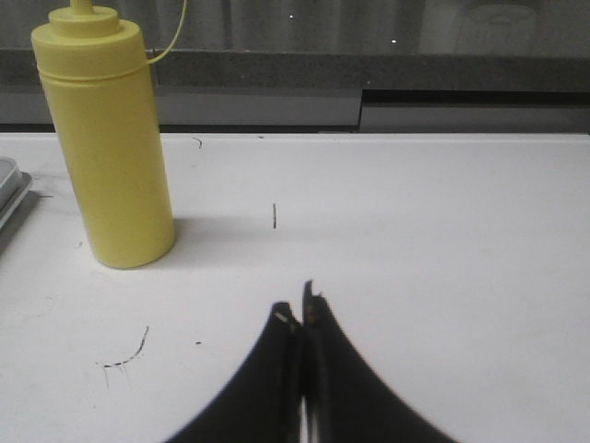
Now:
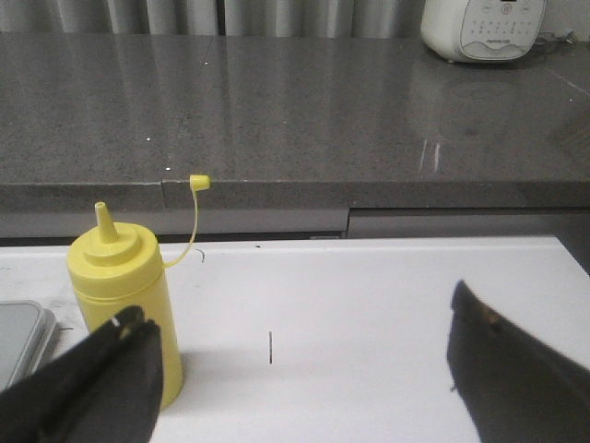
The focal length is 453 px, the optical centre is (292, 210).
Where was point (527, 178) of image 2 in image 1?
[560, 56]
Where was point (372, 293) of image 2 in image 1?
[388, 175]
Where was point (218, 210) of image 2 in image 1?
[216, 91]
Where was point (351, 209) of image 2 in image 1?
[364, 95]
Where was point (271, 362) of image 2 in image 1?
[275, 227]
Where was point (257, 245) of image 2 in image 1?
[260, 136]
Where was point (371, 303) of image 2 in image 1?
[387, 182]
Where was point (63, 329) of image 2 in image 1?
[41, 197]
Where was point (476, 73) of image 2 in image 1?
out of view
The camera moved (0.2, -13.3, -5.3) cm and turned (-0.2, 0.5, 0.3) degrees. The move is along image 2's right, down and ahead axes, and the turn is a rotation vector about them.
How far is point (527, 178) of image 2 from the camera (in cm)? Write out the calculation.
Match in image 1: (560, 56)
Lens distortion: small
With the camera's turn undone = (560, 56) rotated by (0.2, -0.5, -0.3) degrees = (554, 54)
Shift in y = 54 − 178 = -124 px
Pixels from centre = 54 − 210 = -156 px
Depth = (focal length × move down − pixels from centre × move ahead) ÷ shift = (453 × (-13.3) − (-156) × (-5.3)) ÷ (-124) = (-6024.9 − 826.8) ÷ (-124) = -6851.7 ÷ (-124) = 55.3 cm
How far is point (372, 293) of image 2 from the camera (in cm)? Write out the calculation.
Match in image 1: (388, 175)
Lens distortion: small
With the camera's turn undone = (388, 175) rotated by (0.2, -0.5, -0.3) degrees = (384, 173)
Shift in y = 173 − 293 = -120 px
Pixels from centre = 173 − 210 = -37 px
Depth = (focal length × move down − pixels from centre × move ahead) ÷ shift = (453 × (-13.3) − (-37) × (-5.3)) ÷ (-120) = (-6024.9 − 196.1) ÷ (-120) = -6221 ÷ (-120) = 51.8 cm
